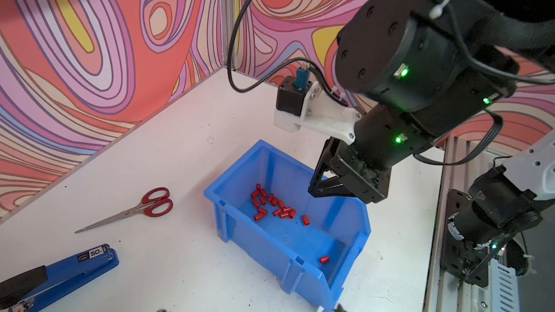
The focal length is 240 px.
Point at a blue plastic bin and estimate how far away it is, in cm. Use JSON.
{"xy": [318, 239], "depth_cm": 45.3}
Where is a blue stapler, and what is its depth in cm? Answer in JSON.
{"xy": [26, 293], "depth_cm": 34.0}
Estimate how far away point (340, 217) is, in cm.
42.8
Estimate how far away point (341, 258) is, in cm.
42.5
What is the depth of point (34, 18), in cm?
41.5
